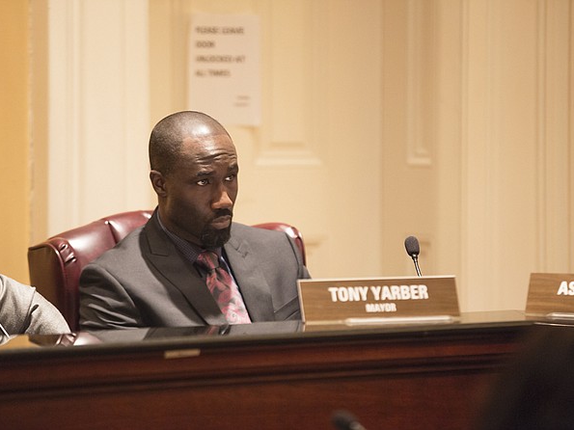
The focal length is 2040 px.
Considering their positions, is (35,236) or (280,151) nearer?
(35,236)

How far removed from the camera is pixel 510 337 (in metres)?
3.92

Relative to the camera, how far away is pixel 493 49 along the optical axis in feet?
27.3

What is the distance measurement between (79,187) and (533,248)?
229 centimetres

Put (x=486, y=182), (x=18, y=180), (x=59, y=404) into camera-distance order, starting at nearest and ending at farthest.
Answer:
1. (x=59, y=404)
2. (x=18, y=180)
3. (x=486, y=182)

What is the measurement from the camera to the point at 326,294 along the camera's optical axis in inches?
154

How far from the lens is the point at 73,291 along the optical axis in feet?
17.4

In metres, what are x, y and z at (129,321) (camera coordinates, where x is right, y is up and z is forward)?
(-0.38, -0.26, 4.90)

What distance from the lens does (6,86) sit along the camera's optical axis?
6.81 metres

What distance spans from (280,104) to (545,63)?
3.80 feet

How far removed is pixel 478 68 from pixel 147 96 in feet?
5.42

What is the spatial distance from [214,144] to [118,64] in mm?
1966

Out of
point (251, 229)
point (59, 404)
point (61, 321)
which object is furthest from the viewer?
point (251, 229)

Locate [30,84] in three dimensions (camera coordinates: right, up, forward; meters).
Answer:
(-0.87, 0.44, 6.93)

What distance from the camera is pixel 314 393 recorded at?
365 centimetres

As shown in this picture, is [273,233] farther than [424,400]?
Yes

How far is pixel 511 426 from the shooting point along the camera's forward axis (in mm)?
2027

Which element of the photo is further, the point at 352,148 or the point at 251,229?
the point at 352,148

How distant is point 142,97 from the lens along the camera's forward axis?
7.25 meters

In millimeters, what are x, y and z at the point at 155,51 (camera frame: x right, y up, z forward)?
(-541, 674, 8395)

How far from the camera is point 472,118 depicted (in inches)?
327

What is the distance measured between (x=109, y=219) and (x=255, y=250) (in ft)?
1.53

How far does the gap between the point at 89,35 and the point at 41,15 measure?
0.24 meters
